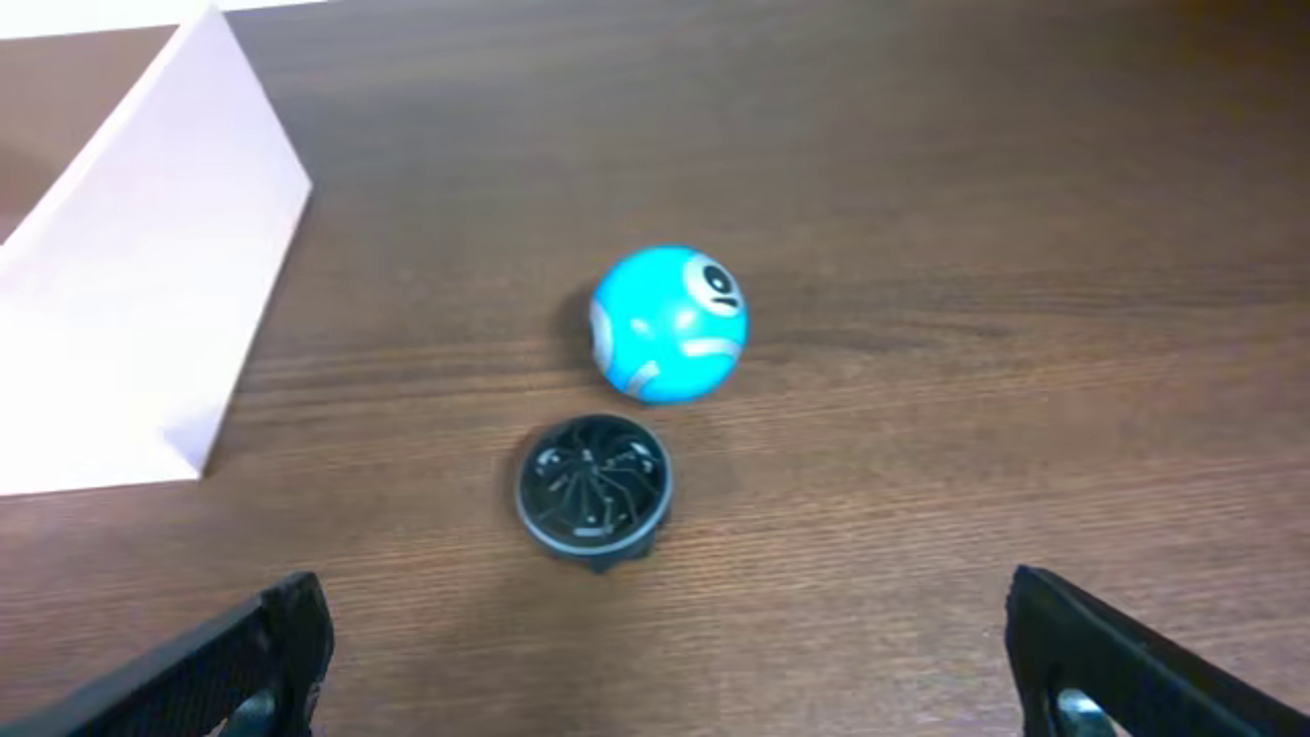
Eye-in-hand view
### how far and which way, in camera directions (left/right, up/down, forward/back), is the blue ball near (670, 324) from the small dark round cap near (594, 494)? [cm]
right 2.5; up 5.7; forward 1.0

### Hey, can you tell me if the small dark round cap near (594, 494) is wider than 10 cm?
no

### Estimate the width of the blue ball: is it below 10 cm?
yes

